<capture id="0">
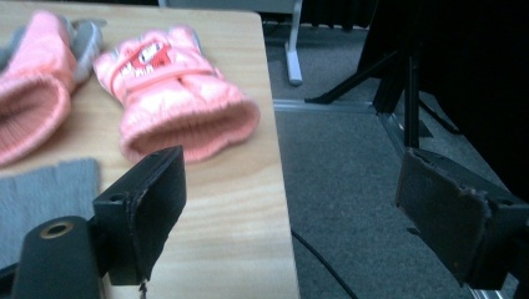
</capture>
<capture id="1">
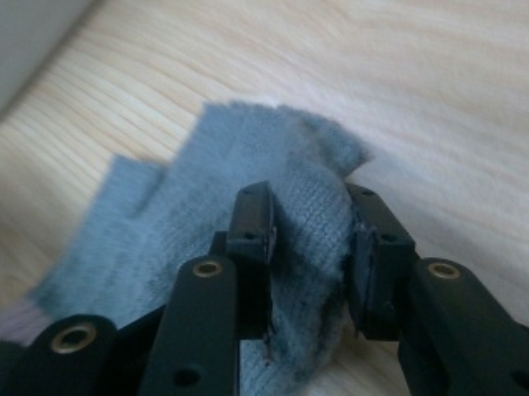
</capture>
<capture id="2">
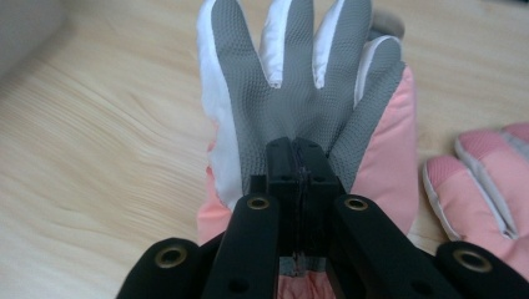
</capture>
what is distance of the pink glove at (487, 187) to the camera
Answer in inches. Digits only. 6.0
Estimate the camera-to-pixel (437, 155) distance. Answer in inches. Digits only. 7.6
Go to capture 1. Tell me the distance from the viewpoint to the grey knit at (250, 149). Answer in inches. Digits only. 4.8
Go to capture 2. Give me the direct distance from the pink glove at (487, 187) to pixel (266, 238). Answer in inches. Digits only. 6.1
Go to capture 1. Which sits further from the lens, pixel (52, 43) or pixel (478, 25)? pixel (52, 43)
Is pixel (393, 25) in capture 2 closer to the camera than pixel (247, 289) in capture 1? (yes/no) No
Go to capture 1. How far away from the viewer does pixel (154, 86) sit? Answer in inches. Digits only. 6.9
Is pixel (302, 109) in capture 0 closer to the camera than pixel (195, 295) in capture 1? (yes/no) No
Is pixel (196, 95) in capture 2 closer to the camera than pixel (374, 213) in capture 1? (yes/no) No
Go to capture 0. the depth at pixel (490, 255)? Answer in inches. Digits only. 2.4
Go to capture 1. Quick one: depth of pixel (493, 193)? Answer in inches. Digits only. 4.3
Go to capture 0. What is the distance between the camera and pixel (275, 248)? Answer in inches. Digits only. 6.3
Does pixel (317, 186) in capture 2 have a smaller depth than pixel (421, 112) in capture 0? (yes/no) Yes
